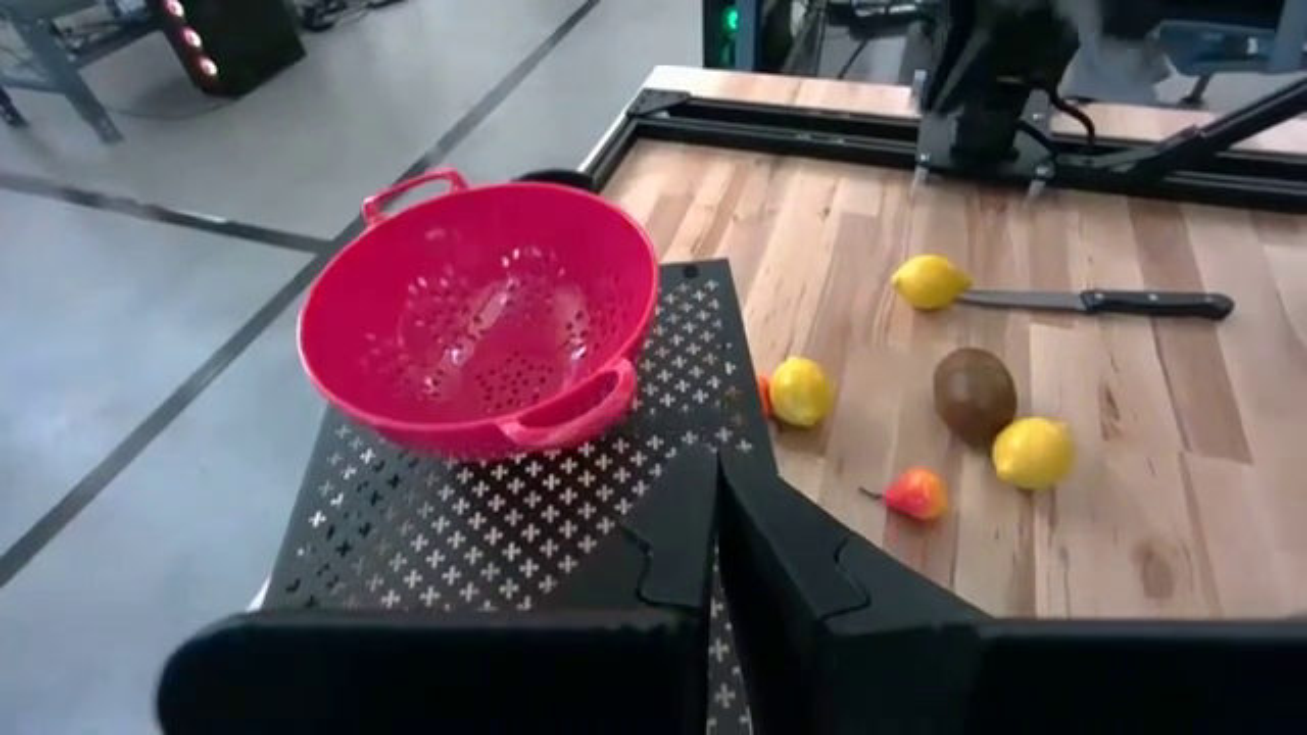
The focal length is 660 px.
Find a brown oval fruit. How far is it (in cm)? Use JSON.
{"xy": [973, 378], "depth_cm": 44.0}
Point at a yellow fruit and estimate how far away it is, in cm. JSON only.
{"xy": [1032, 446], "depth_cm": 40.8}
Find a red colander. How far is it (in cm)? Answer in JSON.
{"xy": [478, 313], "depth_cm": 34.2}
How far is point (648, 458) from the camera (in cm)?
30.3
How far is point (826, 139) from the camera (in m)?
0.708
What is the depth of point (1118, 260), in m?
0.574
